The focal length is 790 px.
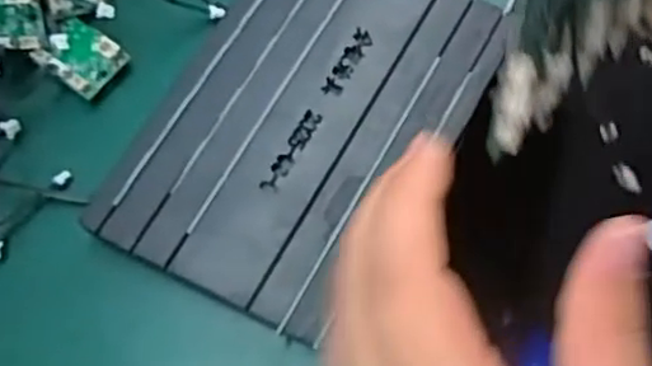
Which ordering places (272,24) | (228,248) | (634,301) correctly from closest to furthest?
(634,301)
(228,248)
(272,24)

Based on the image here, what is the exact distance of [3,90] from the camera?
0.32m

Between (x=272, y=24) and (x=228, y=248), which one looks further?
(x=272, y=24)

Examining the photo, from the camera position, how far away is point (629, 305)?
0.19 metres

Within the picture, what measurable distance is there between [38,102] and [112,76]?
2.7 centimetres

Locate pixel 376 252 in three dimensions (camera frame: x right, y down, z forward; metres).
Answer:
(0.012, 0.016, 0.185)

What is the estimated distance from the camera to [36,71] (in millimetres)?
323

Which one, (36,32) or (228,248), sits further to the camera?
(36,32)

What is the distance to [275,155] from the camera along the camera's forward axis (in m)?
0.29

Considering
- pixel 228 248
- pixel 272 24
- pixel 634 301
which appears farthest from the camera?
pixel 272 24

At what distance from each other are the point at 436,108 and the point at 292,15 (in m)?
0.07

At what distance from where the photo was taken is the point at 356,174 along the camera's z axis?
289 mm

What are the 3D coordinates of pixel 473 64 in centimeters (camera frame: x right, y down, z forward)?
(5.7, -4.5, 30.4)

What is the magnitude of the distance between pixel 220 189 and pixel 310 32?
0.232 feet

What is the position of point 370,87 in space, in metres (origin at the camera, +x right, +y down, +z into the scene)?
(0.017, -0.035, 0.302)

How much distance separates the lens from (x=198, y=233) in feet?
0.94

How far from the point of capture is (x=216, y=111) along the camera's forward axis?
0.30 metres

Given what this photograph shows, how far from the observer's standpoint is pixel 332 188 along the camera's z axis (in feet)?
0.94

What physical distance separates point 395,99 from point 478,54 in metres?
0.04

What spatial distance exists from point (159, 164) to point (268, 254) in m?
0.05

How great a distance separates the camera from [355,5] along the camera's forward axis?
0.32 meters

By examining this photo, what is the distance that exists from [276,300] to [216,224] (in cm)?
3.5

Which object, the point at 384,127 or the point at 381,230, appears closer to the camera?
the point at 381,230
